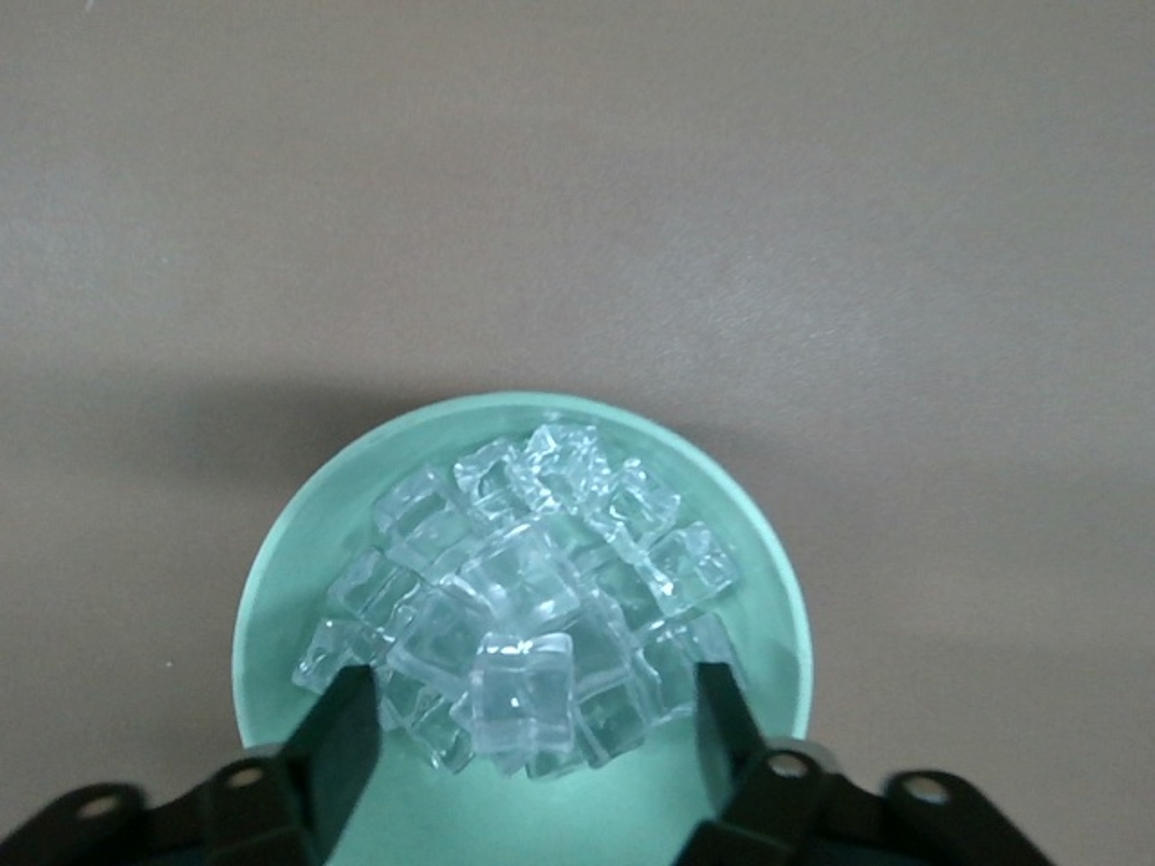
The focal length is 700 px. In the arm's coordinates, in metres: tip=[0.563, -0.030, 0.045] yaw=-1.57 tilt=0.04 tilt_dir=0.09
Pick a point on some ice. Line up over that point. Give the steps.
Ice: pixel (542, 561)
Going straight down, the gripper lands at: (539, 659)
Gap right in the image: about 0.001 m
Gap up in the image: about 0.024 m
Image right, in the arm's axes = (cos(yaw), sin(yaw)) = (cos(-1.57), sin(-1.57)) = (0.001, -1.000)
Image up, in the arm's axes = (-sin(yaw), cos(yaw)) = (1.000, 0.001)
Move = gap right * image right + gap up * image up = 0.001 * (0.001, -1.000) + 0.024 * (1.000, 0.001) = (0.024, -0.001) m
New position = tip + move = (0.563, -0.030) + (0.024, -0.001) = (0.587, -0.031) m
Distance to move = sqrt(0.024^2 + (-0.001)^2) = 0.024 m
Already lined up (within 0.02 m)? 0.024 >= 0.02, so no
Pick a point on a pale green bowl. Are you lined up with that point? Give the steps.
Pale green bowl: pixel (758, 542)
Going straight down, the gripper lands at: (539, 659)
Gap right in the image: about 0.052 m
Gap up in the image: about 0.035 m
Image right, in the arm's axes = (cos(yaw), sin(yaw)) = (cos(-1.57), sin(-1.57)) = (0.001, -1.000)
Image up, in the arm's axes = (-sin(yaw), cos(yaw)) = (1.000, 0.001)
Move = gap right * image right + gap up * image up = 0.052 * (0.001, -1.000) + 0.035 * (1.000, 0.001) = (0.035, -0.052) m
New position = tip + move = (0.563, -0.030) + (0.035, -0.052) = (0.598, -0.082) m
Distance to move = sqrt(0.035^2 + (-0.052)^2) = 0.063 m
Lined up (within 0.02 m)? 0.063 >= 0.02, so no
